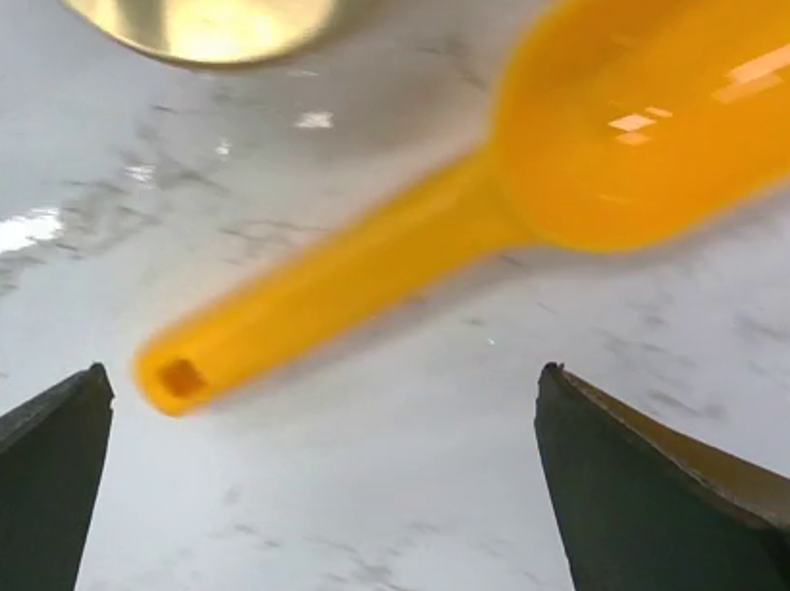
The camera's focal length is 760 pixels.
<question>How far left/right must the TCP travel to sit in line with the yellow scoop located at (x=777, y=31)? Roughly is fine.</question>
<answer>102 millimeters to the right</answer>
<question>Quick one: depth of the yellow scoop? Roughly is fine.</question>
<answer>Approximately 166 millimeters</answer>
